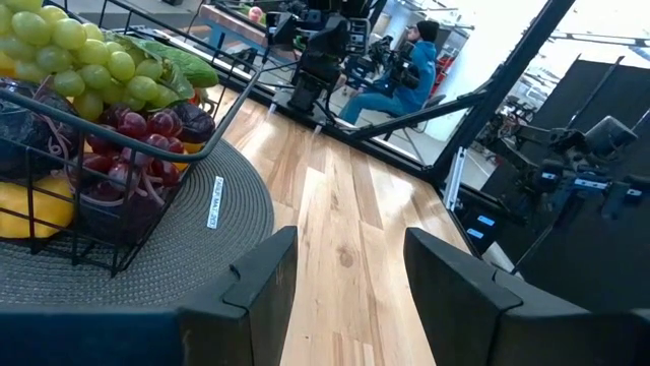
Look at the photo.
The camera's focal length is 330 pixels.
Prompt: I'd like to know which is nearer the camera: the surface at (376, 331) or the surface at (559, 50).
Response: the surface at (376, 331)

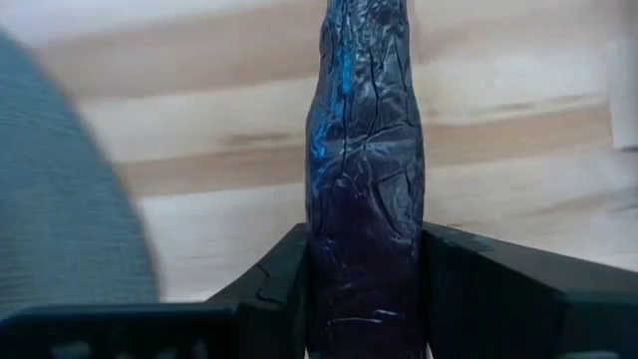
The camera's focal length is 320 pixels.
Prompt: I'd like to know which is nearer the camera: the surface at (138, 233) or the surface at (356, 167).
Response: the surface at (356, 167)

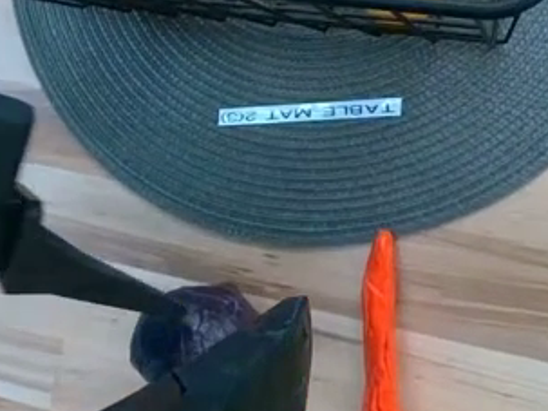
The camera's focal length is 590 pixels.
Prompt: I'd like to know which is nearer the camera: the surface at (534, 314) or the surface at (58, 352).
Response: the surface at (534, 314)

